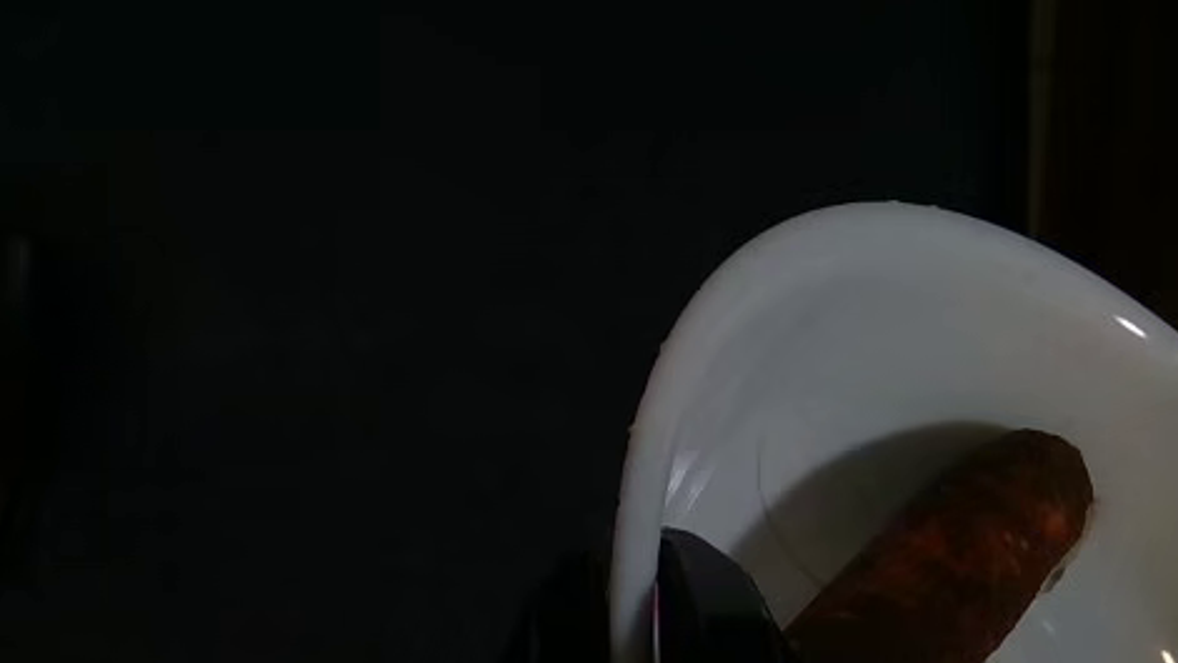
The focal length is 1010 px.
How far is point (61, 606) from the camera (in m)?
0.549
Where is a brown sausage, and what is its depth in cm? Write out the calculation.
Pixel: (944, 576)
Endpoints: (890, 520), (1007, 637)
Span in the image = sqrt((1007 - 890)^2 + (637 - 520)^2) = 165 px
Actual span ≈ 2.2 cm
Distance = focal length * actual span / span in the image = 1010 * 2.2 / 165 = 13.5 cm
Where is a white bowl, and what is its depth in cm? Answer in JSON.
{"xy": [1141, 411], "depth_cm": 16.0}
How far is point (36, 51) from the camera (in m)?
0.520
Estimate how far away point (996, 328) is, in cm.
15.2
